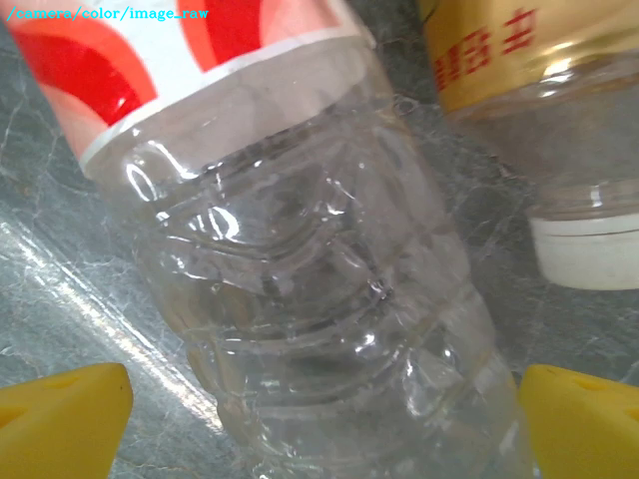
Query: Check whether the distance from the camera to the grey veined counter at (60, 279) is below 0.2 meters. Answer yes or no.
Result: Yes.
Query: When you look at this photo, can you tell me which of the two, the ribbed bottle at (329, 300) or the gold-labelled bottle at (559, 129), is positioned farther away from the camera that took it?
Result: The ribbed bottle.
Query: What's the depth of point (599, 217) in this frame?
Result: Approx. 0.080 meters.
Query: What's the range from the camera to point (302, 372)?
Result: Approx. 0.112 meters.
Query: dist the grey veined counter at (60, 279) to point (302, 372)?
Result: Approx. 0.085 meters.
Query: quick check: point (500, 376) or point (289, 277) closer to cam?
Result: Point (289, 277).
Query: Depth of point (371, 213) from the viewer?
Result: Approx. 0.111 meters.
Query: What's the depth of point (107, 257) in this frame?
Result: Approx. 0.125 meters.
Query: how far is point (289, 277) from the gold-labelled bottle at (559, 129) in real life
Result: Approx. 0.071 meters.
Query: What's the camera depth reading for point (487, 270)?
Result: Approx. 0.127 meters.
